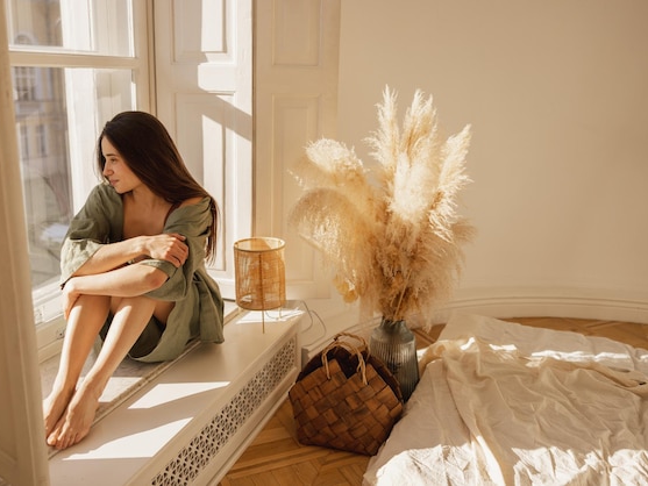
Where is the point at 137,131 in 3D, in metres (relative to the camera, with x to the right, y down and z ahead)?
(-0.61, -0.36, 2.24)

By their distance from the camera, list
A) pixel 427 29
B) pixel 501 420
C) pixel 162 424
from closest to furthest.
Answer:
pixel 162 424
pixel 501 420
pixel 427 29

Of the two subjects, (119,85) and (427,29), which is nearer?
(119,85)

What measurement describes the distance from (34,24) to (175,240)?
86 cm

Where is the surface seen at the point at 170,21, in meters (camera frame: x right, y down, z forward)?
(-0.62, -0.89, 2.76)

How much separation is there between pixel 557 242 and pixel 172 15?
7.57ft

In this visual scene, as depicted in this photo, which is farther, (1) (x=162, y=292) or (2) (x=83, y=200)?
(2) (x=83, y=200)

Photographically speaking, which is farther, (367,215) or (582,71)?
(582,71)

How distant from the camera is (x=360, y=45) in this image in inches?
130

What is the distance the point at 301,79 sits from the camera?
277 centimetres

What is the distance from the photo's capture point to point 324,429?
2.41m

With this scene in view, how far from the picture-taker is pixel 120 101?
2751 mm

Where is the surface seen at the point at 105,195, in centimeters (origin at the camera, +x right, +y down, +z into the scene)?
(-76, -16, 236)

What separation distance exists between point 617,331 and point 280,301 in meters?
1.90

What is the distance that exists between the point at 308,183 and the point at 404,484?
1.14 meters

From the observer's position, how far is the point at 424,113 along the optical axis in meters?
2.42

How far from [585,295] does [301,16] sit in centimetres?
216

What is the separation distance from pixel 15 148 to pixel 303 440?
1.54 m

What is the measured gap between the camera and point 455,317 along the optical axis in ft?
11.6

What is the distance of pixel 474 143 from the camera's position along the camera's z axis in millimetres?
3593

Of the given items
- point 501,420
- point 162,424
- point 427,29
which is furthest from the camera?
point 427,29

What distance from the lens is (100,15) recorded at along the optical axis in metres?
2.59

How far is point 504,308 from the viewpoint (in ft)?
12.3
